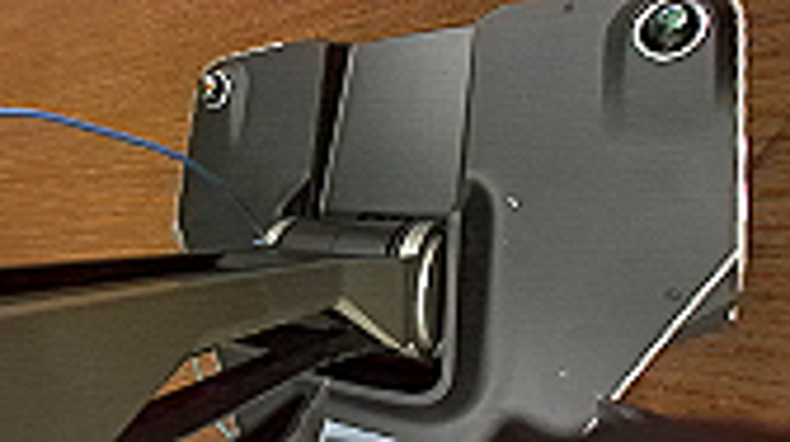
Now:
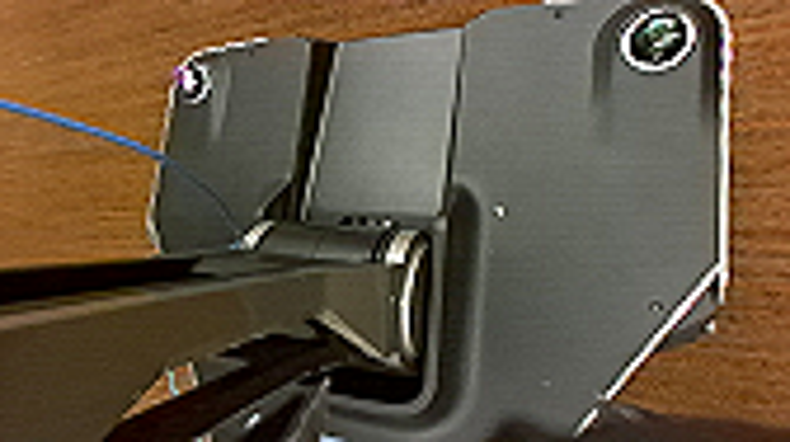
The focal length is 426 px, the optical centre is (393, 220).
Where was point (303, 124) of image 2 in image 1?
[319, 126]
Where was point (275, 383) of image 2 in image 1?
[294, 369]
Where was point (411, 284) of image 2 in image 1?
[425, 276]
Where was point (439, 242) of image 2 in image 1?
[453, 235]
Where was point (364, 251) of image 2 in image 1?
[378, 247]
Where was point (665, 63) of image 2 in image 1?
[678, 51]
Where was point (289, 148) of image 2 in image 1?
[307, 149]
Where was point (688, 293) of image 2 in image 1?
[707, 279]
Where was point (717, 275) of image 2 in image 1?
[735, 260]
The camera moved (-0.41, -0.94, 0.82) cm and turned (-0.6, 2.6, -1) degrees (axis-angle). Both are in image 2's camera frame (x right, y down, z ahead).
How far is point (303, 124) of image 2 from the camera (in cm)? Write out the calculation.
In image 1: (319, 126)
Lens distortion: small
Corrected for the turn = (319, 126) rotated by (0.6, -2.6, 1) degrees = (300, 119)
Disparity in y = 119 - 124 = -5 px, too small to triangulate
Depth ≈ 50.9 cm
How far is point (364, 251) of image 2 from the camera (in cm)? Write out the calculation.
In image 1: (378, 247)
Lens distortion: small
Corrected for the turn = (378, 247) rotated by (0.6, -2.6, 1) degrees = (358, 242)
Disparity in y = 242 - 251 = -9 px, too small to triangulate
Depth ≈ 35.0 cm
